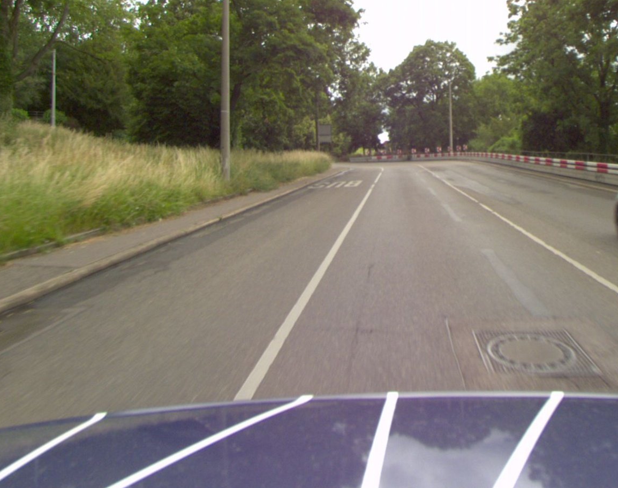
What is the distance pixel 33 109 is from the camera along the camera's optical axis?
82509 mm

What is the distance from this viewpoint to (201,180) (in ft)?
57.2

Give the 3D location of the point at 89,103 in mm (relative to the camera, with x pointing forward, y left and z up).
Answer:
(75465, 31285, 21004)

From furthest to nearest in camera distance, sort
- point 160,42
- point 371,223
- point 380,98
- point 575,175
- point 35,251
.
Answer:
1. point 380,98
2. point 160,42
3. point 575,175
4. point 371,223
5. point 35,251

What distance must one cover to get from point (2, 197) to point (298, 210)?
24.1ft

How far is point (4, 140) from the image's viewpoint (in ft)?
79.9

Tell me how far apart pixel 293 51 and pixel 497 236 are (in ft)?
53.6

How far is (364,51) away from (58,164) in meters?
33.7

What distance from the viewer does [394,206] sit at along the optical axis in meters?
14.1

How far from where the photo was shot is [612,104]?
22959 mm

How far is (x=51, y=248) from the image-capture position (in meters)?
8.79

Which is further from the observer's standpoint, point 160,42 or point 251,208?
point 160,42

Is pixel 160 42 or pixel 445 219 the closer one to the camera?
pixel 445 219

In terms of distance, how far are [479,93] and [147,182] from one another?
212 ft

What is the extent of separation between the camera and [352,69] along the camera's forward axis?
37.3 meters

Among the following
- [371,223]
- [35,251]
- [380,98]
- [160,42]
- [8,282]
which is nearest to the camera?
[8,282]

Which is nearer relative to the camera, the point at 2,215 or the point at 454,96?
the point at 2,215

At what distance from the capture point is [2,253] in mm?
7999

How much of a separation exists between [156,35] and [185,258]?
1664 centimetres

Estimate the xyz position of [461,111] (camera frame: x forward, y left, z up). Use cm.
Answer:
(6232, -2105, 1788)

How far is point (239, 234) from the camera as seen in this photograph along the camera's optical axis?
11.0 meters

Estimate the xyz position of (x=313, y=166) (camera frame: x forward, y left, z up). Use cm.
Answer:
(3234, -48, 515)

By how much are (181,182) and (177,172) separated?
179 centimetres
